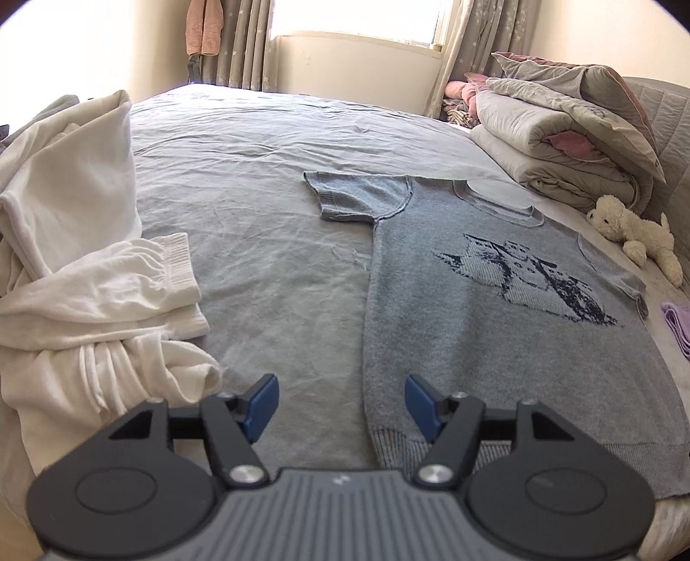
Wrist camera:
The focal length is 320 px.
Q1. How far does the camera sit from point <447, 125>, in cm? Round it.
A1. 132

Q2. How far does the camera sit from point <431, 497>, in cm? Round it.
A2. 5

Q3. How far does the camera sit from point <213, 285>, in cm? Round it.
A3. 26

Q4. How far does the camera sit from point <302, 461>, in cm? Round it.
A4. 17

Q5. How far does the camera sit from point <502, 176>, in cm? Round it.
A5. 74

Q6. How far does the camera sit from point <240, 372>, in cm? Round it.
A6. 21

